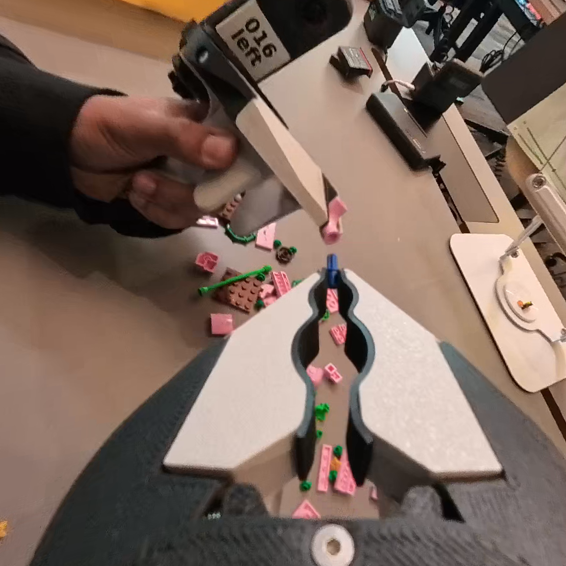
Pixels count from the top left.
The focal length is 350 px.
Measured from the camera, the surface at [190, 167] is 9 in away.
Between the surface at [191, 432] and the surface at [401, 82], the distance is 27 in.
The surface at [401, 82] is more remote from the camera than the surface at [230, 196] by 16 in.
